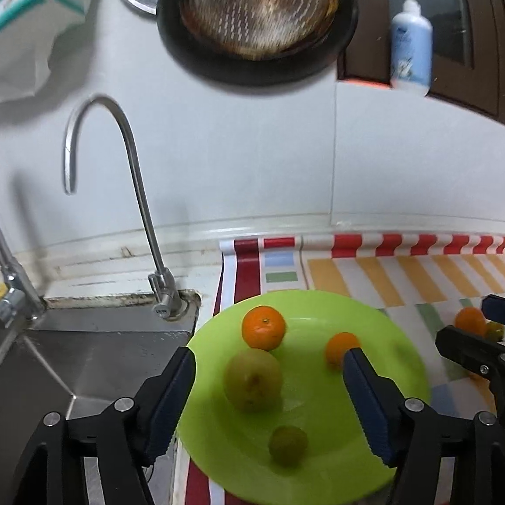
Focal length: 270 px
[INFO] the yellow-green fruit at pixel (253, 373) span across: 0.044 metres
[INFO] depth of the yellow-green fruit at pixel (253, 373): 0.184 metres
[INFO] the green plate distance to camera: 0.176 metres
